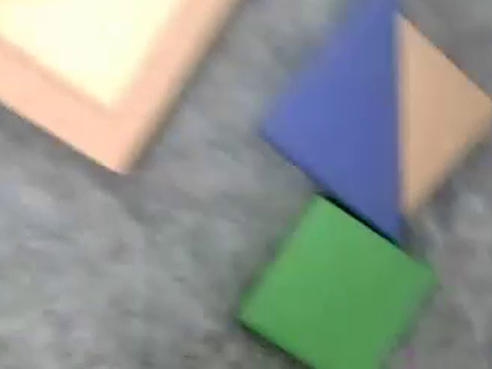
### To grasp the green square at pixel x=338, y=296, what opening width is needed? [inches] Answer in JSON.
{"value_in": 1.5}

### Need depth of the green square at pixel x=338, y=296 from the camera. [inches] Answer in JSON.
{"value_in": 6.4}

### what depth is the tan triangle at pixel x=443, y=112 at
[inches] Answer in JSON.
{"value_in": 6.3}

